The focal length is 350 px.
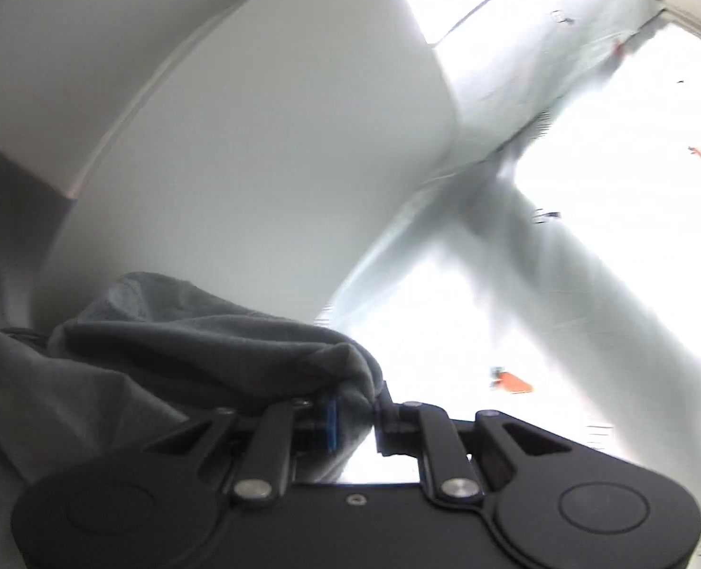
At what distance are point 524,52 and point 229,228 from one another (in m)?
0.557

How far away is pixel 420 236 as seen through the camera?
53.9 centimetres

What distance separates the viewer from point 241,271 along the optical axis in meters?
0.434

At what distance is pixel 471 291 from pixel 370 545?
1.543ft

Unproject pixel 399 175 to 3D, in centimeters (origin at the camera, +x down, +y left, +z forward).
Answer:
(-15.7, -7.0, 48.9)

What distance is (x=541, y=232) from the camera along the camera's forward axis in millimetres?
462

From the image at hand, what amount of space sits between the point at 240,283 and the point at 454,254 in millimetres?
307

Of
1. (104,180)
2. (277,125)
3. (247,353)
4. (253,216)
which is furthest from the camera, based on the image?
(253,216)

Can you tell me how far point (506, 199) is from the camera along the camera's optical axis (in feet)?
1.669

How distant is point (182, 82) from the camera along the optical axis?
25.9 centimetres

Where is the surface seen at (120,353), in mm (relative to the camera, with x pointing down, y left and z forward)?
(29, 99, 127)

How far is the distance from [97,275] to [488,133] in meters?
0.602

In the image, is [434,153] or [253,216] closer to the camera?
[253,216]

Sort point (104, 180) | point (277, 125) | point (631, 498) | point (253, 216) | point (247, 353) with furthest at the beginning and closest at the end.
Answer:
point (253, 216) > point (277, 125) > point (104, 180) > point (247, 353) > point (631, 498)

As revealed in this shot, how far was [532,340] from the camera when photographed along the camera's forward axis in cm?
41.7

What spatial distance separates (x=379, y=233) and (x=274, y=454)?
1.589 feet

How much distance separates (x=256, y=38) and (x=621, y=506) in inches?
15.18

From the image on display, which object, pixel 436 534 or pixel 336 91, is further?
pixel 336 91

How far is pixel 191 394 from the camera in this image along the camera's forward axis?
126 millimetres

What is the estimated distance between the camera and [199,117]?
291 millimetres

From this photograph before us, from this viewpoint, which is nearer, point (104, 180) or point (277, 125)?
point (104, 180)

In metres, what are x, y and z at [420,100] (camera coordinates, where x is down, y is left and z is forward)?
(-0.252, -0.093, 0.431)

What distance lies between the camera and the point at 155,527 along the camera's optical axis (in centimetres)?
4.0
